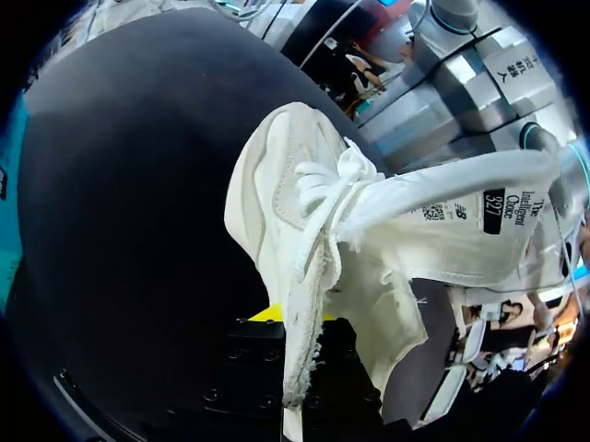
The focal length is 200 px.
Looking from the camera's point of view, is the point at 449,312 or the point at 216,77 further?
the point at 449,312

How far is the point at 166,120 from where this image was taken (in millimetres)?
195

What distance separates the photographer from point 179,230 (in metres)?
0.182

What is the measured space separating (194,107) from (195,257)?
0.213 meters

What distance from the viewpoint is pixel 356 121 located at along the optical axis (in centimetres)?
72.1

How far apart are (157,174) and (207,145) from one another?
7.5 cm

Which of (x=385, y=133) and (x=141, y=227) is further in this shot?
(x=385, y=133)

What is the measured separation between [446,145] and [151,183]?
796 millimetres

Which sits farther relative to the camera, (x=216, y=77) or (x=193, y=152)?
(x=216, y=77)

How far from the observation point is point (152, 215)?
0.557ft

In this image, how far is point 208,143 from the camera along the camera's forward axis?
219mm

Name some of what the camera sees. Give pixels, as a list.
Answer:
- tongue (442, 216)

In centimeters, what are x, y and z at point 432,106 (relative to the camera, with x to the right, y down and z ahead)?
(43.1, -36.8, 40.0)

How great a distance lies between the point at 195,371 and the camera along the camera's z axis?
14.7 cm

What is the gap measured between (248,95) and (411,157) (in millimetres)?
617

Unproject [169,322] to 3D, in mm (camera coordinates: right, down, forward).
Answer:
(-127, 99, 152)

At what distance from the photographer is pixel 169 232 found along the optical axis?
6.92 inches

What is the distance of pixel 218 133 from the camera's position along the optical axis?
8.98 inches
